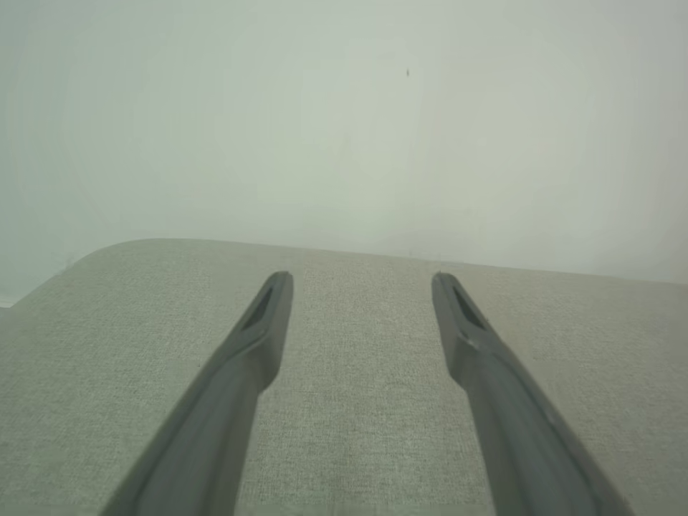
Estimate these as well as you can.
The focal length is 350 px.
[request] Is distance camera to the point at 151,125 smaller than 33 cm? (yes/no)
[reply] no
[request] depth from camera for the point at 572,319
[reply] 37.1 cm
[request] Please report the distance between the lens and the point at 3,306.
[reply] 74.4 cm
